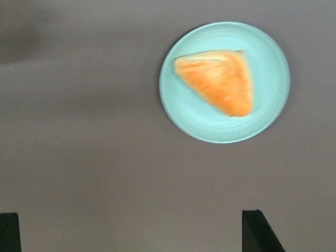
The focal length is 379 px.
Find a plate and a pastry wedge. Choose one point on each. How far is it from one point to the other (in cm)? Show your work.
Plate: at (270, 108), depth ≈ 61.1 cm
Pastry wedge: at (214, 81), depth ≈ 57.2 cm
Offset in the image plane ≈ 10.6 cm
Depth offset = 61.1 - 57.2 = 3.9 cm
Total distance = sqrt(offset in the image plane^2 + depth offset^2) = sqrt(10.6^2 + 3.9^2) = 11.3 cm
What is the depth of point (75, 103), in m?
0.64
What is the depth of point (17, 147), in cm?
67.3
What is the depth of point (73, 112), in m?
0.65
